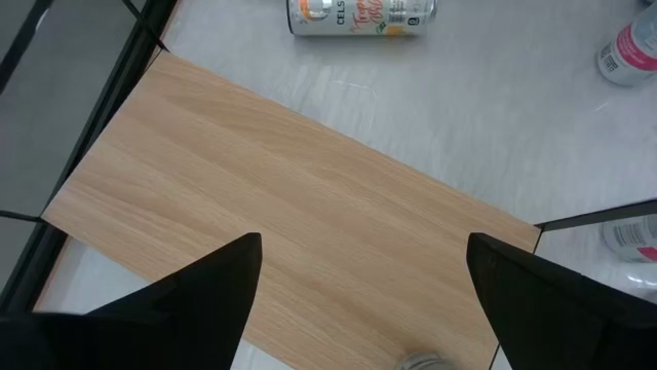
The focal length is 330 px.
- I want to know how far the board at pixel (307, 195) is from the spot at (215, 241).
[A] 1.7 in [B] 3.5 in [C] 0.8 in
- B
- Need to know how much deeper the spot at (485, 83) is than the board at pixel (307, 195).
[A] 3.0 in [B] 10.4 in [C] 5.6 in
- A
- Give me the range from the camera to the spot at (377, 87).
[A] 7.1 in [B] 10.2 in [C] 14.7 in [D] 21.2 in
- C
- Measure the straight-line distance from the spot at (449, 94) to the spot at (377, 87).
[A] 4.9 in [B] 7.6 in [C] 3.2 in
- C
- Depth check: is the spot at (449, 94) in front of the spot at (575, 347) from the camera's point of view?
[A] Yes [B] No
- B
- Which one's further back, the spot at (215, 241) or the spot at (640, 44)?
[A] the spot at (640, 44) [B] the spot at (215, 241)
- A
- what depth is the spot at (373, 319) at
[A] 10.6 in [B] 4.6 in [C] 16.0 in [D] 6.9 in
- A
